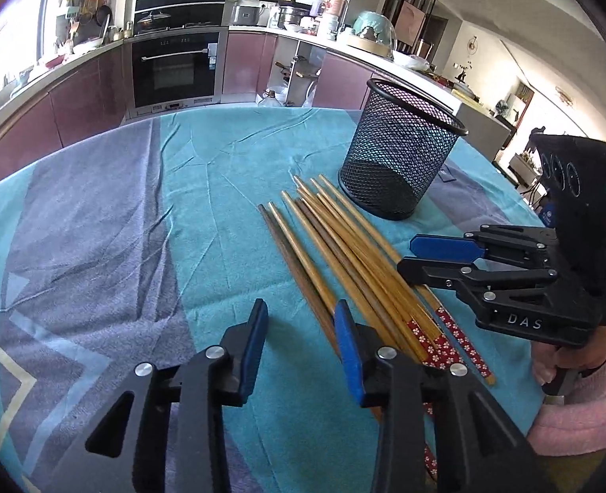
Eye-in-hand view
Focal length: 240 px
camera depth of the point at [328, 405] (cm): 10.0
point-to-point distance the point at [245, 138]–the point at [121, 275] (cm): 17.5
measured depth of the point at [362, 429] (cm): 9.4
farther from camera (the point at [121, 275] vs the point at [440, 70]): point at [440, 70]
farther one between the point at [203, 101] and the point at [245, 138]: point at [203, 101]
